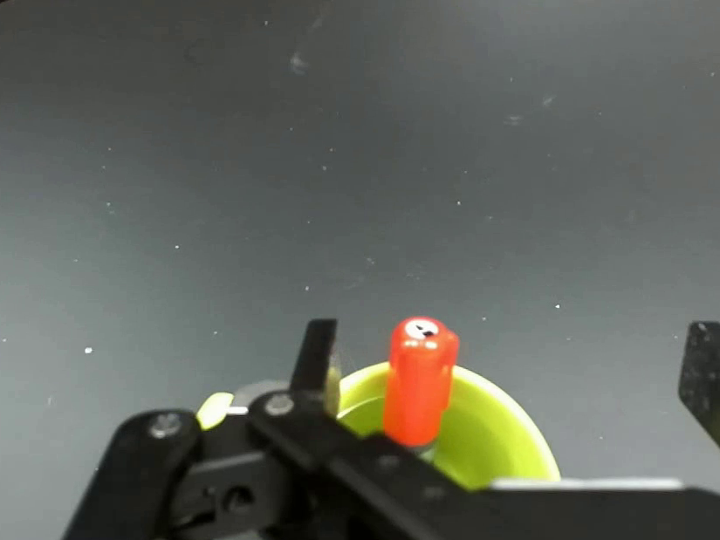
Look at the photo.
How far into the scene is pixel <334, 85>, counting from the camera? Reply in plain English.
Approximately 36.6 cm.

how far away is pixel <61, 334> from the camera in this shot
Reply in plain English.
Roughly 29.5 cm from the viewpoint.

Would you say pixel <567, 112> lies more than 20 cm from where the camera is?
Yes.

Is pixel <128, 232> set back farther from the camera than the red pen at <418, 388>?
Yes.

